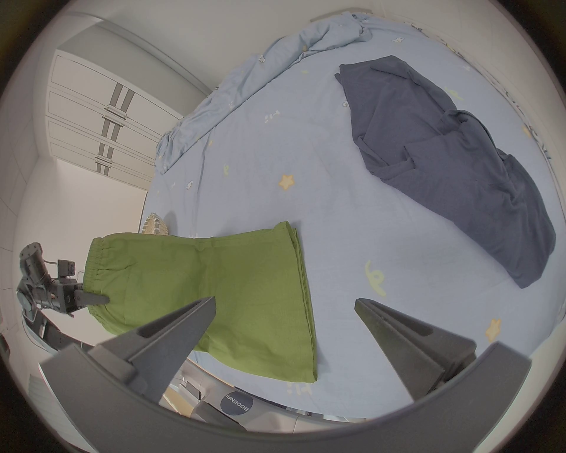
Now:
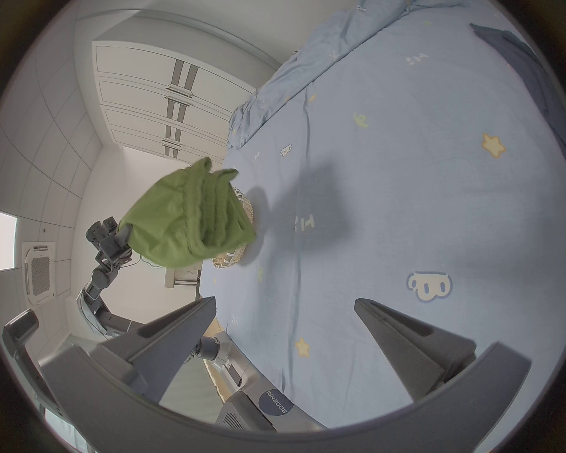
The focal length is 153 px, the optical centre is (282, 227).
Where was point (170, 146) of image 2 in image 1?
[101, 163]
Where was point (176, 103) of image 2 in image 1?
[111, 123]
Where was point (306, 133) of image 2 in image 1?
[200, 173]
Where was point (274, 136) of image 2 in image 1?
[185, 170]
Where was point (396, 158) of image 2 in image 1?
[234, 197]
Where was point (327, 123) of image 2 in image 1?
[212, 167]
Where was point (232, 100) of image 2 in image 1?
[162, 124]
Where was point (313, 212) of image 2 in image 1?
[197, 231]
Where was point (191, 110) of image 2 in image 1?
[124, 130]
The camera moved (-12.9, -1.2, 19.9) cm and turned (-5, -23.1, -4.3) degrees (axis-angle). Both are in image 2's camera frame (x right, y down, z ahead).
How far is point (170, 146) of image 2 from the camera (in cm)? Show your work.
Same point in image 1: (101, 163)
Lens distortion: too large to triangulate
Estimated depth ≈ 155.1 cm
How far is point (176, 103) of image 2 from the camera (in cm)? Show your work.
Same point in image 1: (111, 123)
Lens distortion: too large to triangulate
Estimated depth ≈ 95.7 cm
